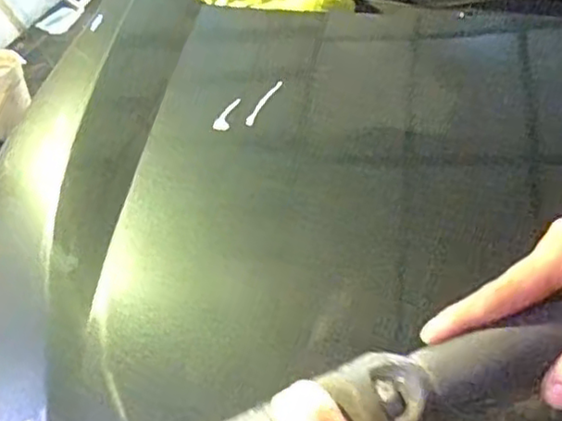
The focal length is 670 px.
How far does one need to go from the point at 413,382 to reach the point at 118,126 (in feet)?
5.203

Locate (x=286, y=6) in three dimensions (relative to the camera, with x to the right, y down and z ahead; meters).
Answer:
(0.007, -0.281, 0.911)

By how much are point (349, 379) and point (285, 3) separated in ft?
2.135

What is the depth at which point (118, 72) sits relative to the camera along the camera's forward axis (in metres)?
2.181

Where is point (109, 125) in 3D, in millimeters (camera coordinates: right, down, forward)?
(-468, -233, 1799)

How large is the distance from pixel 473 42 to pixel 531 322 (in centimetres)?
70.7

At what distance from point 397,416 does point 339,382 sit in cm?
3.7

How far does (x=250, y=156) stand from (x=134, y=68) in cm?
75.1

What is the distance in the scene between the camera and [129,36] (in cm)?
211.7

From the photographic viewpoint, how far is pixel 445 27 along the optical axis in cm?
94.3

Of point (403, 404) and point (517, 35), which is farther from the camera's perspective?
point (517, 35)

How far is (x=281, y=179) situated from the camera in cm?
165.1

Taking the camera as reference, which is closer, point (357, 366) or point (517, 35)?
point (357, 366)

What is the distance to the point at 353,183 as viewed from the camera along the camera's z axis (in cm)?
159.5

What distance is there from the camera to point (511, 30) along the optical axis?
90.6cm

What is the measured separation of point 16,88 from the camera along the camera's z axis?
2574 millimetres

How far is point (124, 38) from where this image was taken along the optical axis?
2114 mm

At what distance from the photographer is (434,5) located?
909mm

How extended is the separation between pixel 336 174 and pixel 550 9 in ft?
2.828

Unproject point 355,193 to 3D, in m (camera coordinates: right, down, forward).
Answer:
(0.172, -0.040, 1.566)
